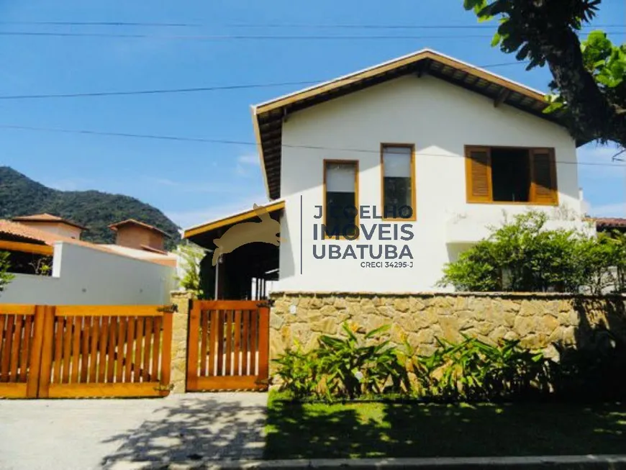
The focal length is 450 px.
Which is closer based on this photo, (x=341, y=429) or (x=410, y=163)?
(x=341, y=429)

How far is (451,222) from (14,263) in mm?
12758

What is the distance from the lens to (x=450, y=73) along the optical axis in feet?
39.0

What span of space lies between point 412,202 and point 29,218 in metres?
25.7

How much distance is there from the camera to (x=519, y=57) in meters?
5.31

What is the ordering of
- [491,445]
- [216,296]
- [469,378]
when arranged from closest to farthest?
[491,445]
[469,378]
[216,296]

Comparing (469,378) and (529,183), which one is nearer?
(469,378)

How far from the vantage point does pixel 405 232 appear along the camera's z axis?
1127 centimetres

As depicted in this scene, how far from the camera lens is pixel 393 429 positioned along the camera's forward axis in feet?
19.3

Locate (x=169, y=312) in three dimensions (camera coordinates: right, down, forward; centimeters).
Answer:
(-243, 131, 755)

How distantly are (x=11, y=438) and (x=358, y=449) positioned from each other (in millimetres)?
4254

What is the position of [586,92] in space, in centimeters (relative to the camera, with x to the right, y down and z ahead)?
(301, -157, 493)

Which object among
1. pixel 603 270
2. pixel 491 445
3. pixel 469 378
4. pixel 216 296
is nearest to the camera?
pixel 491 445

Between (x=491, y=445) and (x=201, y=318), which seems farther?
(x=201, y=318)

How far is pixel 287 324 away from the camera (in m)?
7.70

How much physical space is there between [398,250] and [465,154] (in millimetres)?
3116

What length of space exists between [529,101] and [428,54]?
9.54 feet

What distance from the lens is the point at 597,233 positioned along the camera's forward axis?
35.3 ft

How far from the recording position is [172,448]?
5.18m

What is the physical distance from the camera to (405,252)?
11203 mm

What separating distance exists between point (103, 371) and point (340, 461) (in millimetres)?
4572

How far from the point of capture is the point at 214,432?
569 cm

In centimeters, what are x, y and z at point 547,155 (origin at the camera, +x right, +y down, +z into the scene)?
(621, -210, 1185)
